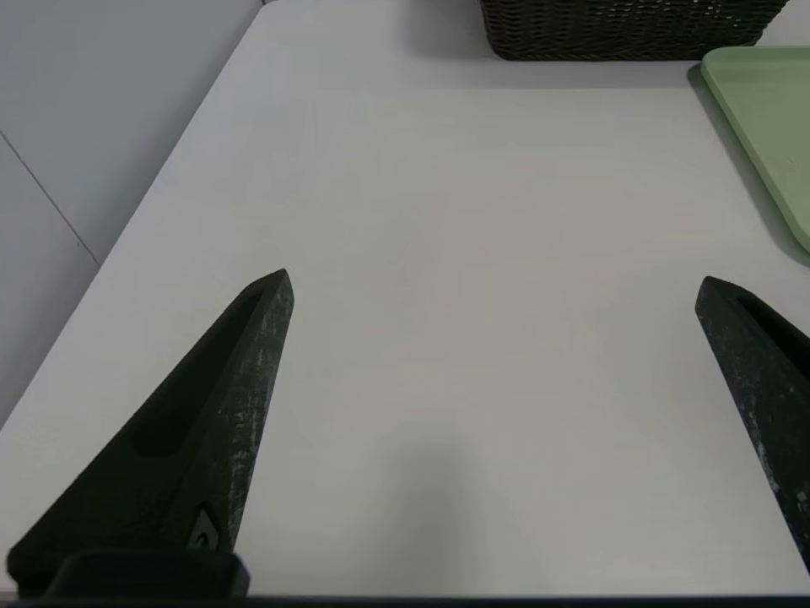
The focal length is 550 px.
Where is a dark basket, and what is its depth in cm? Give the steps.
Pixel: (542, 30)
Edge pixels: (487, 30), (762, 30)
Apparent span = 762 - 487 = 275 px
Actual span ~ 23.4 cm
Depth = focal length * actual span / apparent span = 550 * 23.4 / 275 = 46.8 cm
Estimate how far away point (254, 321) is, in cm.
10.1
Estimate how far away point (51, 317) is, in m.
0.32
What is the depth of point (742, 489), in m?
0.23
